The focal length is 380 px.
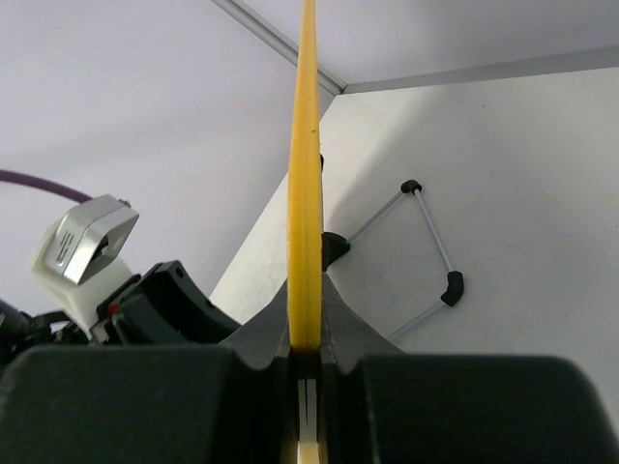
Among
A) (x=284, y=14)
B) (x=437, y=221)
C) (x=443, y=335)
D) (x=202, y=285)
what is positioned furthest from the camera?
(x=202, y=285)

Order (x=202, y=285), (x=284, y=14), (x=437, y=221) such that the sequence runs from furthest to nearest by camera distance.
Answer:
1. (x=202, y=285)
2. (x=284, y=14)
3. (x=437, y=221)

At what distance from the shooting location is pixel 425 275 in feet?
1.01

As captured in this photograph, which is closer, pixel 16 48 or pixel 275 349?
pixel 275 349

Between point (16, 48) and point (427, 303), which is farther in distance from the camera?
point (16, 48)

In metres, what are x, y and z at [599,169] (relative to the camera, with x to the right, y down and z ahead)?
(0.175, -0.041, 0.226)

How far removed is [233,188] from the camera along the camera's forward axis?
821 millimetres

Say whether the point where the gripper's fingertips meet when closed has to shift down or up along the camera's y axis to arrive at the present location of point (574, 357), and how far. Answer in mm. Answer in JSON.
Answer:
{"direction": "down", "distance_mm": 43}

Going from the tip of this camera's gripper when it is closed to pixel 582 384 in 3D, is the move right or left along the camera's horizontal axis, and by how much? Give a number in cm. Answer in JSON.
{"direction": "right", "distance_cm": 2.5}

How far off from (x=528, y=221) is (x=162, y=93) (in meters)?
0.70

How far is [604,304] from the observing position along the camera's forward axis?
189mm

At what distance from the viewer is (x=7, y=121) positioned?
66.8 centimetres

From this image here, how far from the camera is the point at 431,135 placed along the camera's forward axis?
15.74 inches

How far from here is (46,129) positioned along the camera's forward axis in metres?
0.69

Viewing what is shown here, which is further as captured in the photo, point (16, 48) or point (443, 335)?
point (16, 48)

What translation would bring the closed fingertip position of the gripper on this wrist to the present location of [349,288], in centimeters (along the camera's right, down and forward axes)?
(4.2, 3.5, 24.0)

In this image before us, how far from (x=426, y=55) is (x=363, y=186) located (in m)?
0.18

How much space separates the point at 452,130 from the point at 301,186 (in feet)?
1.09

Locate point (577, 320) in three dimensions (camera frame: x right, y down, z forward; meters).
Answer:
(0.140, 0.044, 0.196)

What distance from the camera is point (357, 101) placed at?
655mm

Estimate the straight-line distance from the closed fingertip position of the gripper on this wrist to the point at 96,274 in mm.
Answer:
149

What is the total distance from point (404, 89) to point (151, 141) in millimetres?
502

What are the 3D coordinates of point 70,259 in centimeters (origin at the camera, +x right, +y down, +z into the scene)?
(-13.0, 1.2, 20.3)

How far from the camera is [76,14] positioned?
649mm

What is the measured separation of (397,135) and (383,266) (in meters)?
0.19

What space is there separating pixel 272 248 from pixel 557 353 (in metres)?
0.50

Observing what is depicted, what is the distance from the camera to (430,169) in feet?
1.22
